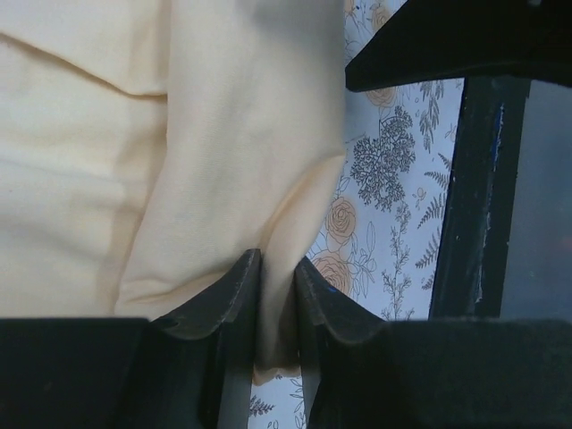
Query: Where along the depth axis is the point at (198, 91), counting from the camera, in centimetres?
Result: Around 12.4 centimetres
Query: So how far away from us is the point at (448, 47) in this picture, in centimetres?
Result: Around 16.8 centimetres
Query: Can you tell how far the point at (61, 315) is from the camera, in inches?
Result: Around 5.1 inches
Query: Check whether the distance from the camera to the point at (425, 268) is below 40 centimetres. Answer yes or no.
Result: Yes
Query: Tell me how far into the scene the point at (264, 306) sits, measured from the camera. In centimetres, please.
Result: Around 12.2 centimetres
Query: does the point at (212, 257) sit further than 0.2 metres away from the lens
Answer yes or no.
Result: No
